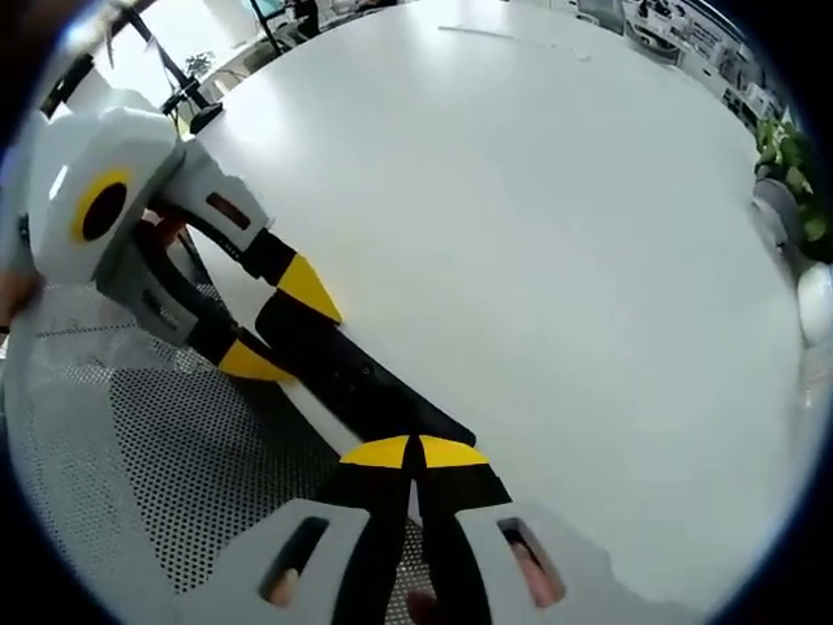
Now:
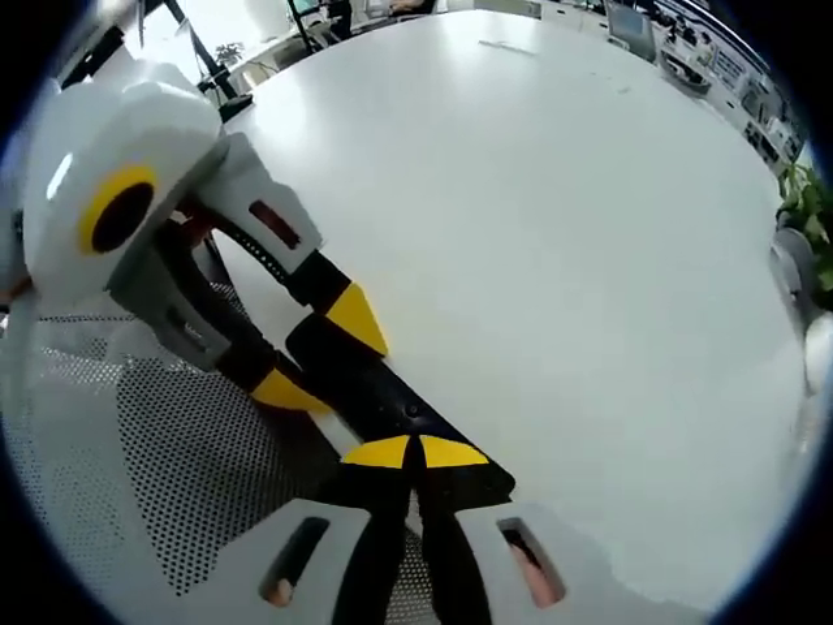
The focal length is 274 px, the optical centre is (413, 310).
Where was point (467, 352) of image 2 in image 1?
[427, 317]
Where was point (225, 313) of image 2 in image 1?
[195, 295]
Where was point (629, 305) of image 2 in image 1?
[599, 261]
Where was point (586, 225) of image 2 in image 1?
[547, 186]
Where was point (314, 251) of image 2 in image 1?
[262, 230]
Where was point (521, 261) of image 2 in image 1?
[478, 225]
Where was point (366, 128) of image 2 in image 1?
[330, 119]
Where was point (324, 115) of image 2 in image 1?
[293, 112]
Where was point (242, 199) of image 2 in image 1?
[200, 193]
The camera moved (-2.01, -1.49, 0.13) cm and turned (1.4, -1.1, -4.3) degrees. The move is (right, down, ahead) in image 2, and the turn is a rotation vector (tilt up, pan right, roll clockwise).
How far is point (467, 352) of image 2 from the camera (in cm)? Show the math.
Same point in image 1: (427, 317)
Lens distortion: small
Without the rotation = (427, 317) rotated by (-1.4, 1.1, 4.3) degrees = (431, 325)
Disparity in x = 431 - 467 = -36 px
Pixels from centre = 431 - 413 = 18 px
Depth = (focal length * move right - pixels from centre * move ahead) / disparity = (274 * (-2.01) - 18 * 0.13) / (-36) = (-550.74 - 2.34) / (-36) = -553.08 / (-36) = 15.4 cm
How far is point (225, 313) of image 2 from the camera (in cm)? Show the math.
Same point in image 1: (195, 295)
Lens distortion: too large to triangulate
Depth ~ 10.4 cm
